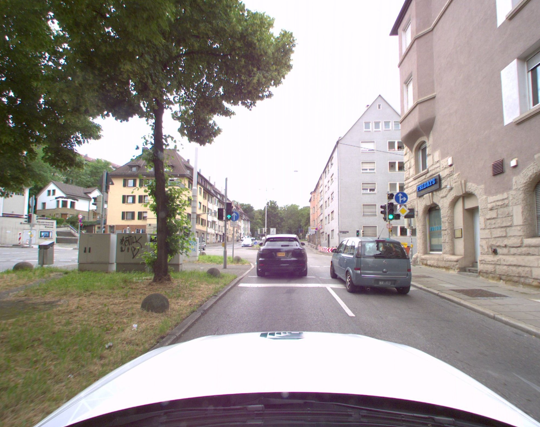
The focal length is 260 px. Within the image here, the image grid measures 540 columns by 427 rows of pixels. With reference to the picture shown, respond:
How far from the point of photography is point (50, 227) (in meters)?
36.5

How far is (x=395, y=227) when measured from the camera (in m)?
33.4

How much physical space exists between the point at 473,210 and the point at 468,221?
46 cm

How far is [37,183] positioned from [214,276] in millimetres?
5138

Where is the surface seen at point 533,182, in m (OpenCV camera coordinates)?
(7.44, -0.85, 7.30)

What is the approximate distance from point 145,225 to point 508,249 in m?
49.9

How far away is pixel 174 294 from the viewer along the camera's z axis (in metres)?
5.99

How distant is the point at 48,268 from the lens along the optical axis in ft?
30.8

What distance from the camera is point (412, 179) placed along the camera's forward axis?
552 inches

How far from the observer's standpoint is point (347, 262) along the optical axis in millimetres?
7487

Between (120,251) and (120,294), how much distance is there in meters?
4.53

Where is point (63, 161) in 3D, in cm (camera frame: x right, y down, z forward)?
(-554, -136, 739)

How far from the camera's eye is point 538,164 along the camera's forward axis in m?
6.99

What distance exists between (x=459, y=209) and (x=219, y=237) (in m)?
65.6

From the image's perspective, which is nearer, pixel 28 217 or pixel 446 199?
pixel 446 199

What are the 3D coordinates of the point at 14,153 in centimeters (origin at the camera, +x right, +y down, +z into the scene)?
(-577, -131, 628)

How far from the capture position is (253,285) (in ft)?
26.6

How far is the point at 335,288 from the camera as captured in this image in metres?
7.56

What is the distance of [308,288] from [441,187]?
8.11 m

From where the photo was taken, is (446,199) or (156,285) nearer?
(156,285)

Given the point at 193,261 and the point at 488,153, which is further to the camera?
the point at 193,261

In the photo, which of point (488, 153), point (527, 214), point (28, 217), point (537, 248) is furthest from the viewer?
point (28, 217)

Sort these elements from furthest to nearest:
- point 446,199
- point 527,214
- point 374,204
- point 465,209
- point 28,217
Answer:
1. point 374,204
2. point 28,217
3. point 446,199
4. point 465,209
5. point 527,214
